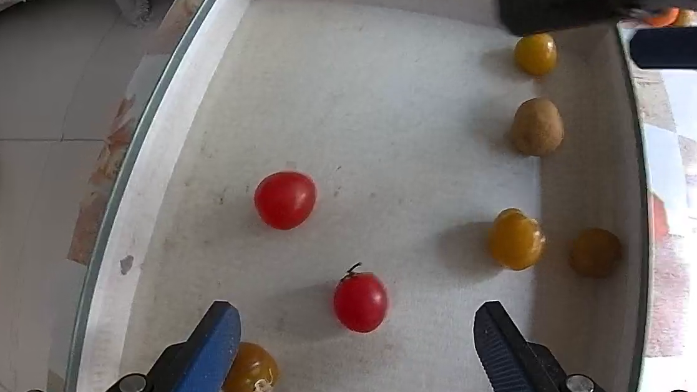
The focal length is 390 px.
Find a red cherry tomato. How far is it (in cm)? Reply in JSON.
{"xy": [285, 196], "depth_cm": 13.8}
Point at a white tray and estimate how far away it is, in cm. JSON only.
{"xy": [375, 78], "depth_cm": 17.6}
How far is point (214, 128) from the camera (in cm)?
17.2
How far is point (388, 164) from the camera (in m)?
0.161
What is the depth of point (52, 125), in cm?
85.7
